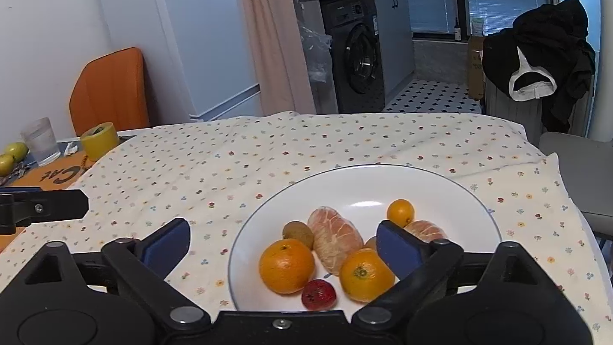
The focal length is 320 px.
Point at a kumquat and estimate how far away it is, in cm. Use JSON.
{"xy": [400, 213], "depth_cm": 25.7}
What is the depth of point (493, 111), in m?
0.965
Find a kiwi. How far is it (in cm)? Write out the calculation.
Position in the image: (298, 234)
Endpoints: (284, 226), (314, 239)
Size in the image = √((314 - 284)² + (239 - 226)²) = 33 px
True size ≈ 2.7 cm
Depth = focal length · true size / size in the image = 320 · 2.7 / 33 = 26.2 cm
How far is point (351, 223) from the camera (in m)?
0.263
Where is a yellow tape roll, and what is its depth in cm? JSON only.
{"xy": [99, 140], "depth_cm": 55.9}
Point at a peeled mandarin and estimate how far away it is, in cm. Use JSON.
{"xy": [335, 245], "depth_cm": 24.7}
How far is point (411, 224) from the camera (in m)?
0.249
